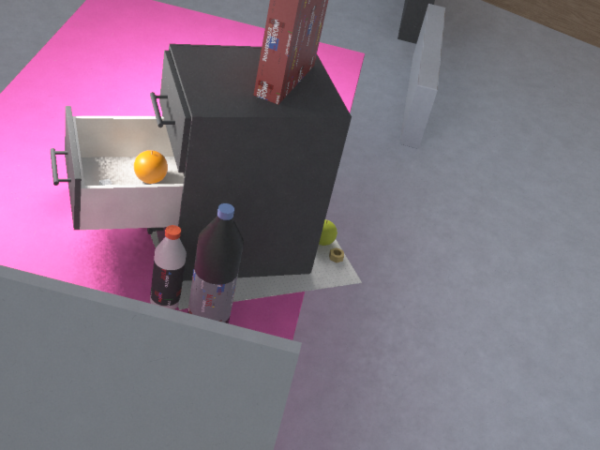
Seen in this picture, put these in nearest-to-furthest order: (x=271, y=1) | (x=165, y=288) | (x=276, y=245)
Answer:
(x=271, y=1)
(x=165, y=288)
(x=276, y=245)

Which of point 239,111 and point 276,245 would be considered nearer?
point 239,111

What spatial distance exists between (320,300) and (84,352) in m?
1.793

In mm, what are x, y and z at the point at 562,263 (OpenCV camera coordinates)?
(998, 148, 3303)

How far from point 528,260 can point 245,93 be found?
1.869 metres

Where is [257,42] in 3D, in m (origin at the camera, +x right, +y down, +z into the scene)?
(-0.138, -0.591, 2.819)

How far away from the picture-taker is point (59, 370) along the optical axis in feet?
3.869

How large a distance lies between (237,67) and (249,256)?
0.411 m

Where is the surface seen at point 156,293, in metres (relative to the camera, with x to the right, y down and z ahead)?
(-0.299, 0.143, 1.805)

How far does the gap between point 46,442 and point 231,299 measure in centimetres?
55.1

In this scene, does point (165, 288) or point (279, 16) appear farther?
point (165, 288)

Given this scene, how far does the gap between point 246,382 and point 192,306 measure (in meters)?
0.648

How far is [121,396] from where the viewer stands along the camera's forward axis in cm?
118.9

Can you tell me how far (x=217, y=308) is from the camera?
68.50 inches

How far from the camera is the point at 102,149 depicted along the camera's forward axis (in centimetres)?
193.6

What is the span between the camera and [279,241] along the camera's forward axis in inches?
75.10

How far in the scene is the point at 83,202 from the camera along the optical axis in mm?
1711

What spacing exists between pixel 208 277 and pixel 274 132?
12.27 inches

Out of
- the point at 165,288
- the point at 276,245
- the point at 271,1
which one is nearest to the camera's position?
the point at 271,1

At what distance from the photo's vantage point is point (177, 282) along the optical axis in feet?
5.868

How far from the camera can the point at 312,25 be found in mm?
1738

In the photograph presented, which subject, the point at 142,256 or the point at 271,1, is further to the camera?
the point at 142,256

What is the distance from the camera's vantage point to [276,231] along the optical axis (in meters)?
1.884
